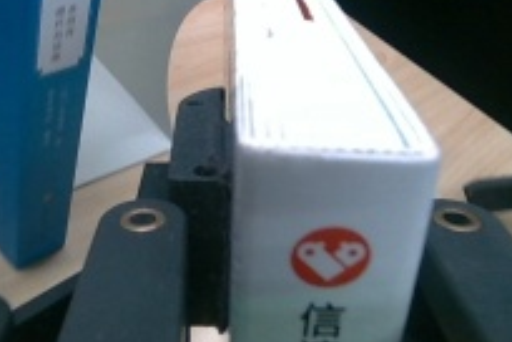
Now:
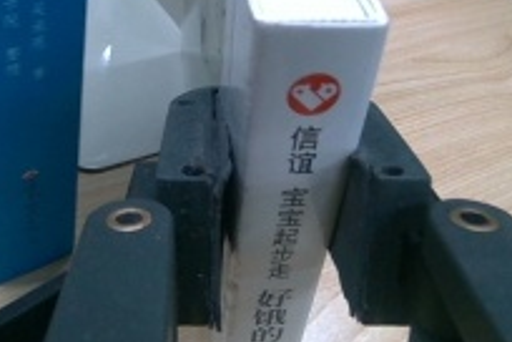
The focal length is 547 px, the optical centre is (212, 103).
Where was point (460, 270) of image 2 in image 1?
on the gripper
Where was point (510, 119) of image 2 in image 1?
hidden
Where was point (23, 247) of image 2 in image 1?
[37, 243]
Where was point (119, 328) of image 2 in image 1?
on the gripper
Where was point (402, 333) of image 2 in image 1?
hidden
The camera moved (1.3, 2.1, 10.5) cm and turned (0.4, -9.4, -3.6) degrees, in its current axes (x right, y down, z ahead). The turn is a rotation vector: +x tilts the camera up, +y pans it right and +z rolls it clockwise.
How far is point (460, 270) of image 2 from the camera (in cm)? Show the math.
In image 1: it moves with the camera, so can't triangulate
Depth by eye ≈ 6.1 cm
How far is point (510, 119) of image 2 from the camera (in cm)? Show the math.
In image 1: hidden, so can't triangulate
Depth by eye ≈ 29.4 cm
